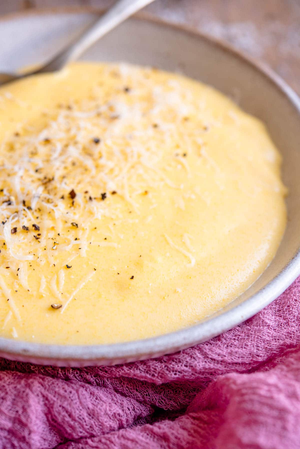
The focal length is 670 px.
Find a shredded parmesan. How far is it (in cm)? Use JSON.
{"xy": [78, 289], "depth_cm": 26.4}
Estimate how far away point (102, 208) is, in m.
0.287
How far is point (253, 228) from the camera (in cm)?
29.5
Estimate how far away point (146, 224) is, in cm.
28.6
